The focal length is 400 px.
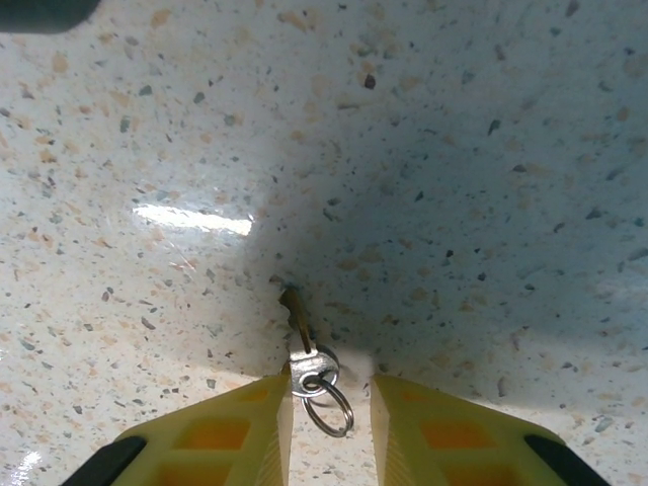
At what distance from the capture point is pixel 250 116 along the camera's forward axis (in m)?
0.07

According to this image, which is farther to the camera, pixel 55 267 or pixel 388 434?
pixel 55 267

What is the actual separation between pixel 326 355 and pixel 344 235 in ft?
0.10

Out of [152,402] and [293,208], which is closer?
[293,208]

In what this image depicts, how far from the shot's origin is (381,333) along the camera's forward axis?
0.291ft

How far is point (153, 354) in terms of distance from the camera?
0.10 metres

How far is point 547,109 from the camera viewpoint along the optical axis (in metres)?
0.06

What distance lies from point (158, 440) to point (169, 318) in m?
0.04

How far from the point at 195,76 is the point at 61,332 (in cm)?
7.7

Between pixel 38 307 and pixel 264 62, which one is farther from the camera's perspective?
pixel 38 307

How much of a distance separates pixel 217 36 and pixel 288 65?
0.49 inches

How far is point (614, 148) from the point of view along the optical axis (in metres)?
0.07

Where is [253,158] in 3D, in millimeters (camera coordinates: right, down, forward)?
(-13, -16, 74)

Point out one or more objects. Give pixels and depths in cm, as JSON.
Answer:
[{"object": "speckled beige table", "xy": [456, 152], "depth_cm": 6.8}]

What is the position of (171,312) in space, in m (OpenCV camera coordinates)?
(-0.037, 0.015, 0.094)

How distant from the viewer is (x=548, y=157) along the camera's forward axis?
67 millimetres

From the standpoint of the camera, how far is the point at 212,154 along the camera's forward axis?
0.07 m

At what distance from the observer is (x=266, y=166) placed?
74 millimetres
